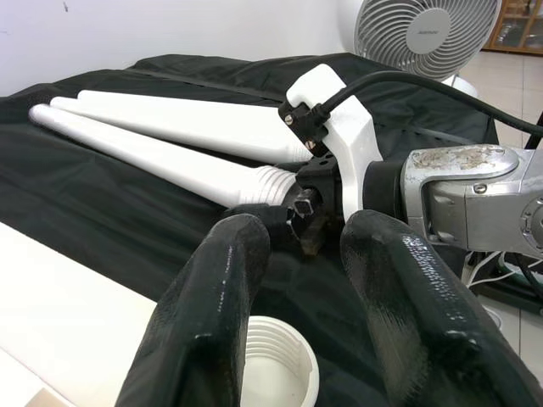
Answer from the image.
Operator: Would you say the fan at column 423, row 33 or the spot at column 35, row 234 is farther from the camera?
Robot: The fan at column 423, row 33, I'd say.
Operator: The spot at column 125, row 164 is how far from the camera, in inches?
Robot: 13.2 inches.
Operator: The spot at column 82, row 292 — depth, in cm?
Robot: 22.1 centimetres from the camera.
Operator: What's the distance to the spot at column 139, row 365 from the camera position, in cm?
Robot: The spot at column 139, row 365 sits about 5.9 centimetres away.
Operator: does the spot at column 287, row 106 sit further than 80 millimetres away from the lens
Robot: yes
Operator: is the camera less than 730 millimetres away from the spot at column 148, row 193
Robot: yes
